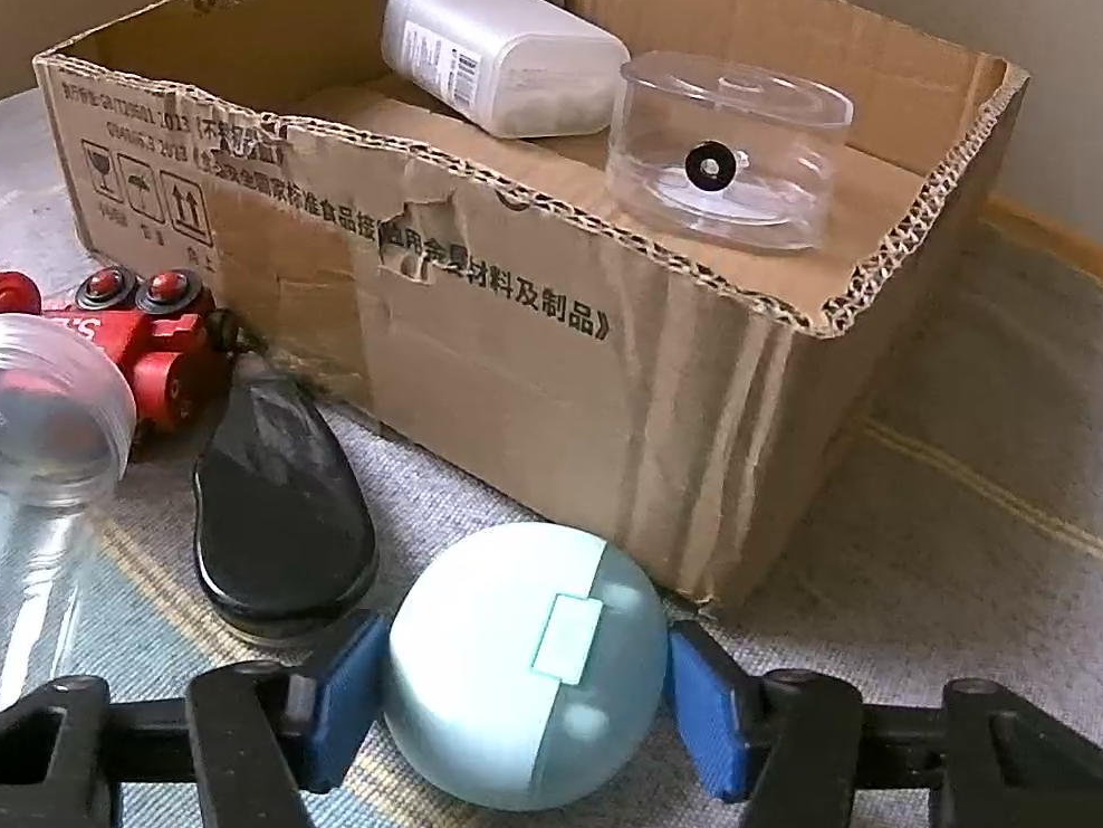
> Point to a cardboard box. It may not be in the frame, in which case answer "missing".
(556, 312)
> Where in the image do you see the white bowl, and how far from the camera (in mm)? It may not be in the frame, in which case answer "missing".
missing
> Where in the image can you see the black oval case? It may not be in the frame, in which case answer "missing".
(283, 513)
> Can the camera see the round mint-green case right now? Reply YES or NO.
YES
